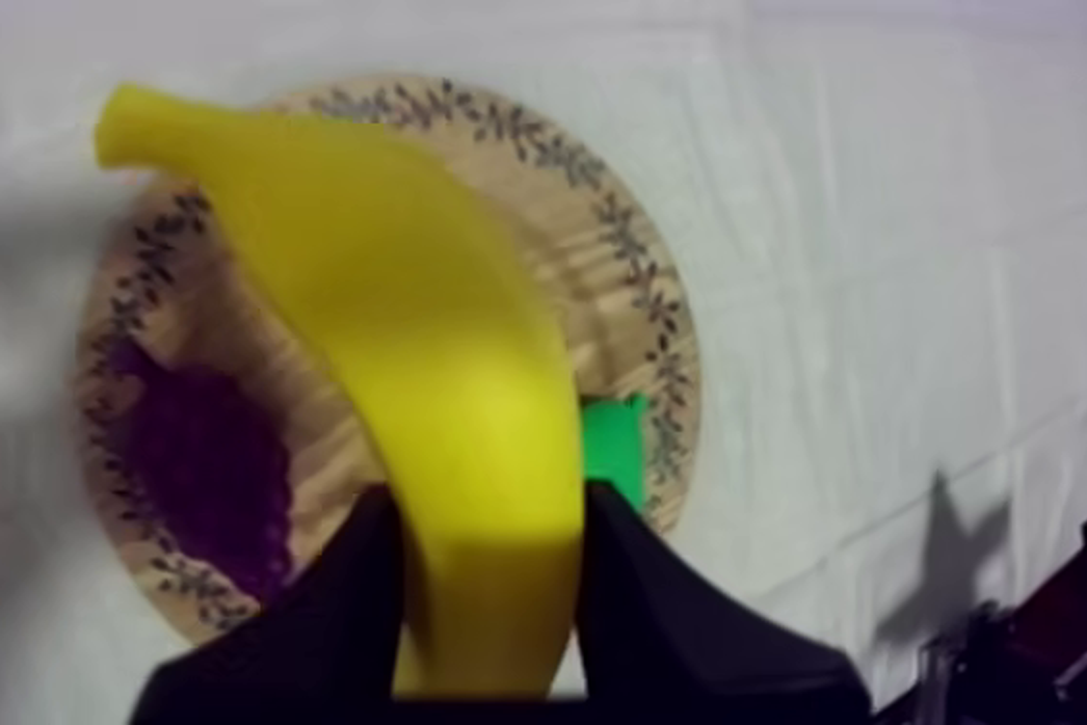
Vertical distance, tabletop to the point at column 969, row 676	43 mm.
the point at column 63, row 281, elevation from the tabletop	0 mm.
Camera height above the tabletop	369 mm.
